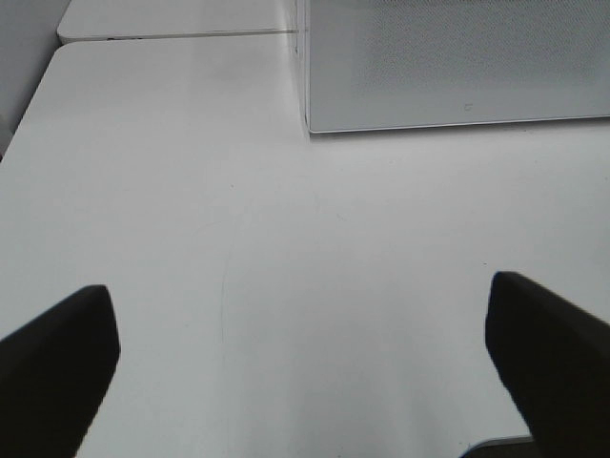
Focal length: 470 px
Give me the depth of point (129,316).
About 395 mm.
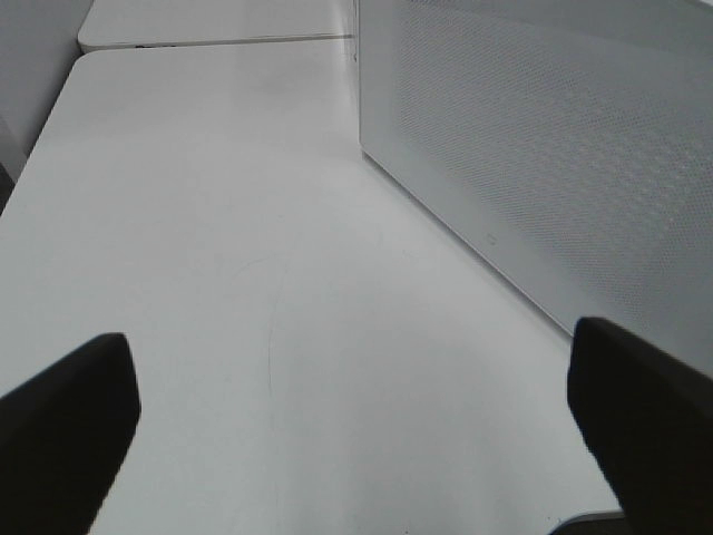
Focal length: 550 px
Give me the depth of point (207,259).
About 464 mm.
